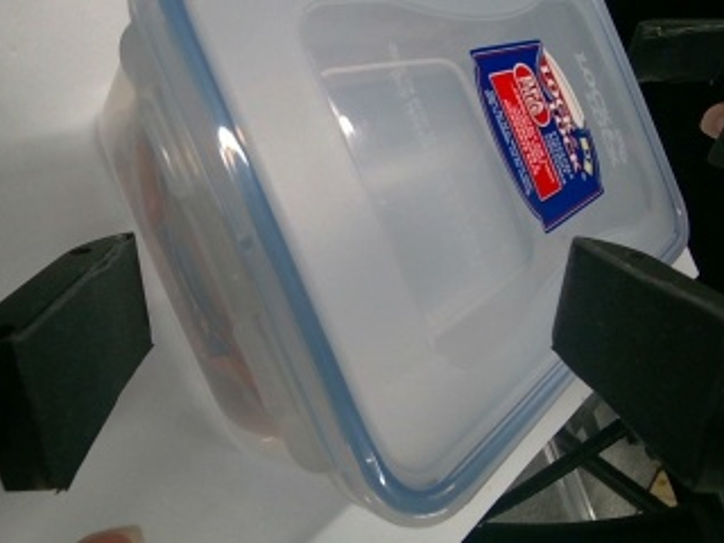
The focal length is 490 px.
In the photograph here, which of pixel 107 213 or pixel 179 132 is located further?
pixel 107 213

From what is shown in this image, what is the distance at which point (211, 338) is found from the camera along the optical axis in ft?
0.383

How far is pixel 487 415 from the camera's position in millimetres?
107

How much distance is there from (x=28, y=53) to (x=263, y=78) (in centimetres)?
8.5

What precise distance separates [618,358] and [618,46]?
16.3 centimetres

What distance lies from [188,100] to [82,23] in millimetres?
86

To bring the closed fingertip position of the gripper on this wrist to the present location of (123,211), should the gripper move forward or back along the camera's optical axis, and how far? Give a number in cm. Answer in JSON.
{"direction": "forward", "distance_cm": 2.5}

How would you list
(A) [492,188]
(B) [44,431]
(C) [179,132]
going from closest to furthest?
(B) [44,431]
(C) [179,132]
(A) [492,188]

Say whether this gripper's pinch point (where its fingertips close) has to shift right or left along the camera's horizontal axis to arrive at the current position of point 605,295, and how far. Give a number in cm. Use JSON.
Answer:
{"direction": "right", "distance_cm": 4.7}

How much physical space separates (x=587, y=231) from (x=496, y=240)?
0.144ft

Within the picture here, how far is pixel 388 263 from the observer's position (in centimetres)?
9.6

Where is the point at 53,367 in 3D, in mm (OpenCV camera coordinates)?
(-44, 14, 66)

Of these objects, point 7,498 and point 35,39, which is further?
point 35,39

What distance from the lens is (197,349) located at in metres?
0.125

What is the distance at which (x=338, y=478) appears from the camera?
0.299 ft

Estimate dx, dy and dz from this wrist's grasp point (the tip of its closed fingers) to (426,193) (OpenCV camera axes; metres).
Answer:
(0.018, -0.012, -0.001)

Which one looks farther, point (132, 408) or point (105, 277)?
point (132, 408)

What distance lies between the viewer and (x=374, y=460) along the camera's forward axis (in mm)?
86

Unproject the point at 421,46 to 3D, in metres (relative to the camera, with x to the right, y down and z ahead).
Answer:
(0.014, -0.052, 0.115)

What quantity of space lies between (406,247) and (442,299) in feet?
0.045

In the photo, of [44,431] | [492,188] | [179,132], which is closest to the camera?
[44,431]

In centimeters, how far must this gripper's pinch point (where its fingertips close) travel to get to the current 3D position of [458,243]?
2.6

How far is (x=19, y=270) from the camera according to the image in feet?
0.371

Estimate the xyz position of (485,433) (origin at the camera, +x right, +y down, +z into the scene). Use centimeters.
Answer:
(2.6, 3.4, 10.6)

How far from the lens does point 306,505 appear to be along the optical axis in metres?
0.152

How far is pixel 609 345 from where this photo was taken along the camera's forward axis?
90mm

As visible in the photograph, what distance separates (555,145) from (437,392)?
0.085 m
